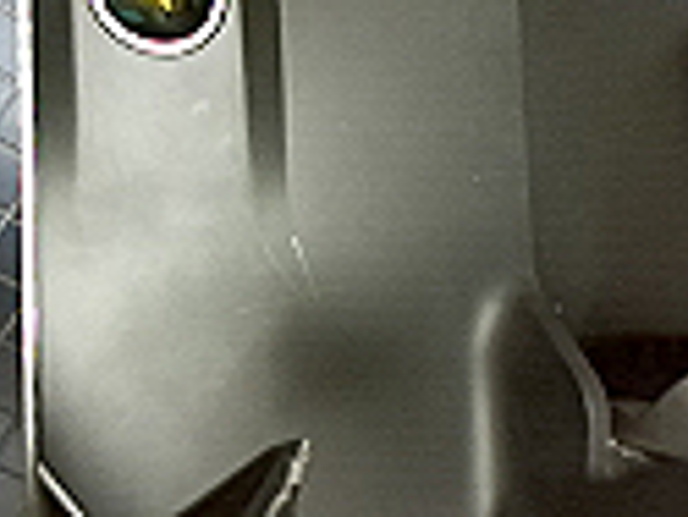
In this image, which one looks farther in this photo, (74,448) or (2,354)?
(2,354)

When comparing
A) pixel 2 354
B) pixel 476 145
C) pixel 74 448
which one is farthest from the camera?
pixel 2 354

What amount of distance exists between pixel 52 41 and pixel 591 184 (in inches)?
11.00

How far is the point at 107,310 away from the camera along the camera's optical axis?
20.2cm

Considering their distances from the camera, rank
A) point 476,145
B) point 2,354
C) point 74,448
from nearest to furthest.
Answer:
point 74,448, point 476,145, point 2,354

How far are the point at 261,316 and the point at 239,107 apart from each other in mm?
90

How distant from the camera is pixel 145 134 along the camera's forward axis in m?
0.21

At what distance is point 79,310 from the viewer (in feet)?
0.66

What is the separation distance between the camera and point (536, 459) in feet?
0.69

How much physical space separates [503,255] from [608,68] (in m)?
0.17

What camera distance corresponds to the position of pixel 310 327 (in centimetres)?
21.7

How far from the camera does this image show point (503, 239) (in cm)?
23.8

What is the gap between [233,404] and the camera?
0.684 feet

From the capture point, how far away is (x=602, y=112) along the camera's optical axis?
0.30m

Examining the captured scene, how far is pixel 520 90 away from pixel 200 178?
0.534 feet

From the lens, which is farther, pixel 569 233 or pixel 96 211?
pixel 569 233

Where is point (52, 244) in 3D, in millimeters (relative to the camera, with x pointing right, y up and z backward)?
(-114, 5, -200)

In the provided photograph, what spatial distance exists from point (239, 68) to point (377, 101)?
0.206 ft

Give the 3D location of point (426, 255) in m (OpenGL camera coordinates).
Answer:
(0.039, 0.001, -0.230)

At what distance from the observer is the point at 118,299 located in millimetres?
203

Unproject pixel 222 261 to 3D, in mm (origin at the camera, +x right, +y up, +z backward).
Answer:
(-51, -1, -213)

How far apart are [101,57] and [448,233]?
0.16 meters

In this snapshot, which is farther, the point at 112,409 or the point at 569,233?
the point at 569,233
